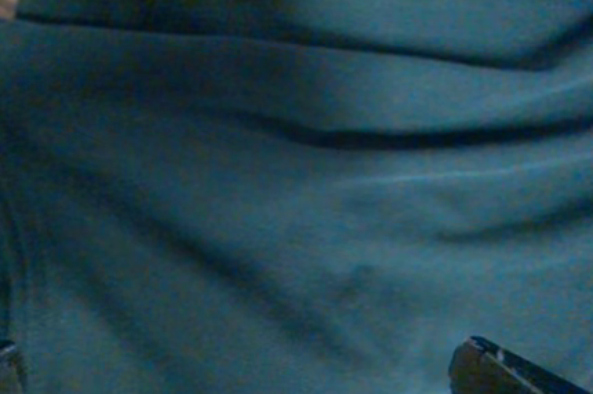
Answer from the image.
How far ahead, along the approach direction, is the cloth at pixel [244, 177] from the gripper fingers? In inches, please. 4 inches from the fingertips.
